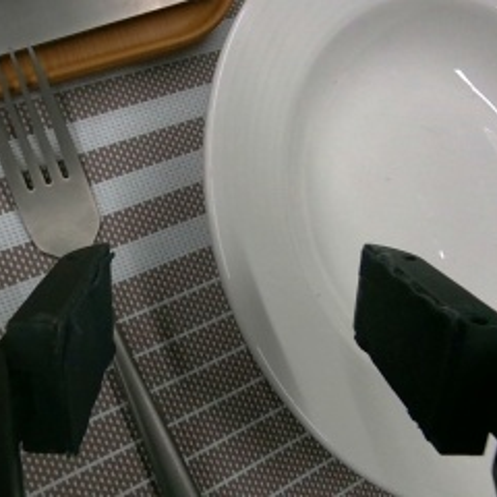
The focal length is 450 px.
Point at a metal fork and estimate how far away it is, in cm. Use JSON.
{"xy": [48, 183], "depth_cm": 14.7}
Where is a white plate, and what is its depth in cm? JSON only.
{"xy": [421, 129], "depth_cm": 18.2}
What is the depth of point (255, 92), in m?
0.137
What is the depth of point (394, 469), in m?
0.129
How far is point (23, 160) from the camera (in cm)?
14.4
